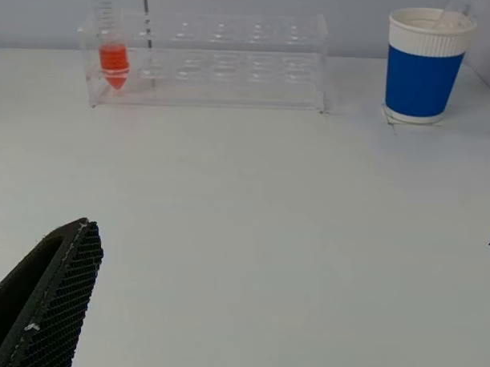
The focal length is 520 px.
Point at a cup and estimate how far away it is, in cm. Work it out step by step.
Position in the image: (429, 43)
Edges: (427, 123), (433, 8)
Apparent span = sqrt((433 - 427)^2 + (123 - 8)^2) = 115 px
True span ≈ 10.9 cm
Distance from the camera = focal length * true span / apparent span = 520 * 10.9 / 115 = 49.3 cm
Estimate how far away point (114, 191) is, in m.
0.401
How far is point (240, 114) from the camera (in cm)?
51.7
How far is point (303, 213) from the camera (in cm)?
38.3
